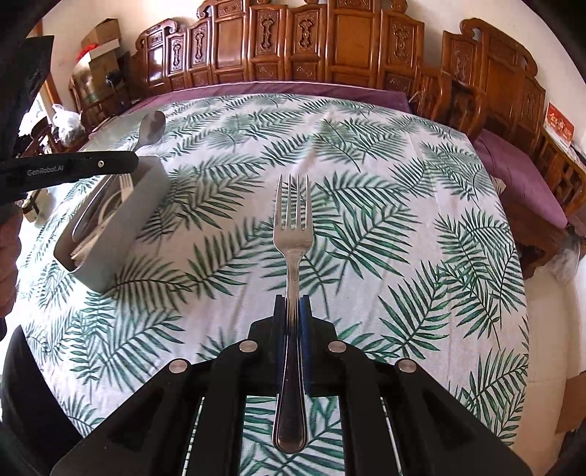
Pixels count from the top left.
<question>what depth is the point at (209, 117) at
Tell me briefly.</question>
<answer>Somewhere near 45.8 centimeters.</answer>
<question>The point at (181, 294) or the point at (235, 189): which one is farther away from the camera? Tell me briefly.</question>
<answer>the point at (235, 189)</answer>
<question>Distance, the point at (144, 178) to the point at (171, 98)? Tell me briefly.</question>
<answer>Around 126.4 centimeters, point to point.</answer>
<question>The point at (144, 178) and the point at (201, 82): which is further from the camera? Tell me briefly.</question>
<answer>The point at (201, 82) is farther.</answer>
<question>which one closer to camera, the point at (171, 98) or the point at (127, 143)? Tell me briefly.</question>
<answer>The nearer one is the point at (127, 143).</answer>
